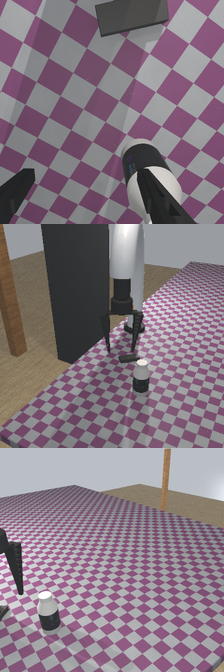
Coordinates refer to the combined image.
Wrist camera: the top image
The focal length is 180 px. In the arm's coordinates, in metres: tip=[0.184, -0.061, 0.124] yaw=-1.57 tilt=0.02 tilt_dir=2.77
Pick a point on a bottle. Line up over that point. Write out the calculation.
Bottle: pixel (152, 160)
Where the gripper would land: (95, 119)
Gap right in the image: about 0.058 m
Gap up in the image: about -0.025 m
Image right, in the arm's axes = (cos(yaw), sin(yaw)) = (cos(-1.57), sin(-1.57)) = (0.001, -1.000)
Image up, in the arm's axes = (-sin(yaw), cos(yaw)) = (1.000, 0.001)
Move = gap right * image right + gap up * image up = 0.058 * (0.001, -1.000) + (-0.025) * (1.000, 0.001) = (-0.025, -0.058) m
Target = tip + move = (0.184, -0.061) + (-0.025, -0.058) = (0.159, -0.119) m
Distance to move = sqrt((-0.025)^2 + (-0.058)^2) = 0.063 m
Lined up before the move (within 0.02 m)? 0.063 >= 0.02, so no
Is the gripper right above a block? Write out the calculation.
Block: pixel (130, 15)
Where the gripper would land: (95, 119)
Gap right in the image: about 0.036 m
Gap up in the image: about 0.111 m
Image right, in the arm's axes = (cos(yaw), sin(yaw)) = (cos(-1.57), sin(-1.57)) = (0.001, -1.000)
Image up, in the arm's axes = (-sin(yaw), cos(yaw)) = (1.000, 0.001)
Move = gap right * image right + gap up * image up = 0.036 * (0.001, -1.000) + 0.111 * (1.000, 0.001) = (0.111, -0.036) m
Target = tip + move = (0.184, -0.061) + (0.111, -0.036) = (0.295, -0.097) m
Distance to move = sqrt(0.111^2 + (-0.036)^2) = 0.117 m
Lined up (within 0.02 m)? 0.117 >= 0.02, so no
